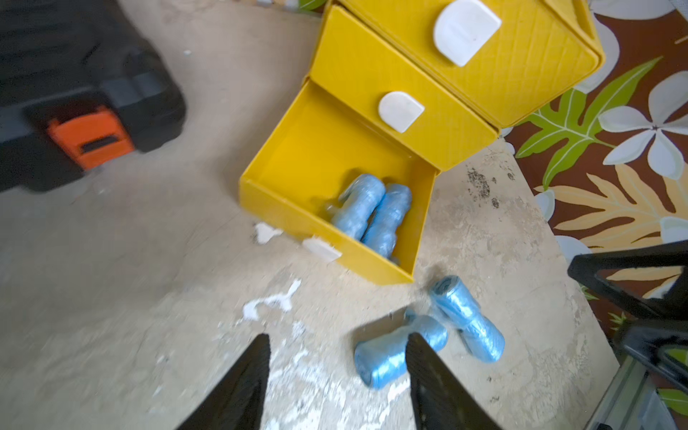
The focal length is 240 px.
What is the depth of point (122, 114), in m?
0.182
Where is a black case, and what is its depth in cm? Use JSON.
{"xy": [77, 60], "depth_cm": 16.7}
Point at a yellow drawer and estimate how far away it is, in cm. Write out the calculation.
Position in the image: (359, 67)
Endpoints: (320, 38), (470, 155)
Span in pixels = sqrt((470 - 320)^2 + (155 - 38)^2) = 190 px
Physical span ≈ 18.0 cm
Distance = focal length * physical span / span in pixels = 240 * 18.0 / 190 = 22.7 cm
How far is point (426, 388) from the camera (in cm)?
7.6
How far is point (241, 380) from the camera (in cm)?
7.0
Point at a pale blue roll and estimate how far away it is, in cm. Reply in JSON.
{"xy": [381, 353], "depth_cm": 23.1}
